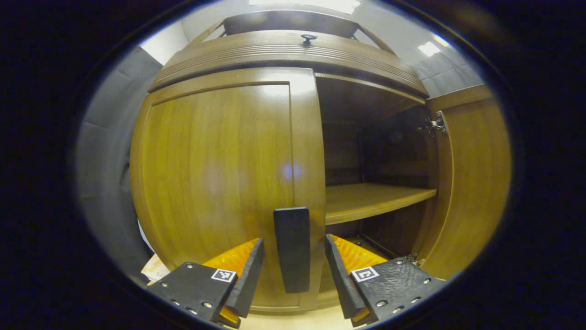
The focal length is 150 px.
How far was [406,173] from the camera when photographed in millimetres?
302

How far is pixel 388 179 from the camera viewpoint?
1.257 feet

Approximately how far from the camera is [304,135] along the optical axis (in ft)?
0.47

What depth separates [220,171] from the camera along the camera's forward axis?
131 mm

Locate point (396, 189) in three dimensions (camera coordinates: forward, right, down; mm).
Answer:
(270, 239, 59)

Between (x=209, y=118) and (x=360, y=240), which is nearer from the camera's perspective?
(x=209, y=118)

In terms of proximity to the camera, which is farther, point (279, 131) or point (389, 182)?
point (389, 182)

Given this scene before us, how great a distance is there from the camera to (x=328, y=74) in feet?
0.60

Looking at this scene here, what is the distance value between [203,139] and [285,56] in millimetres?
166

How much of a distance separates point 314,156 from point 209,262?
0.472 feet

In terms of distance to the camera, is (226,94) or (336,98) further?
(336,98)

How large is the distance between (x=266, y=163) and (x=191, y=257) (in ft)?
0.58

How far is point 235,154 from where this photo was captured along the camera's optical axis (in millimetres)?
134

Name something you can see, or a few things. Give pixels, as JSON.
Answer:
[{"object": "wooden shelf", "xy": [375, 199]}, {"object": "small knob", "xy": [308, 38]}]

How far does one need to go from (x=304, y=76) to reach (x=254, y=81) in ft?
0.20

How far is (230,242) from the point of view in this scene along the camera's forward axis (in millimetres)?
130

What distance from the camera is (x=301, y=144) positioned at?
142mm

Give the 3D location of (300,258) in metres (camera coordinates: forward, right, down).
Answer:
(0.123, 0.009, 0.106)
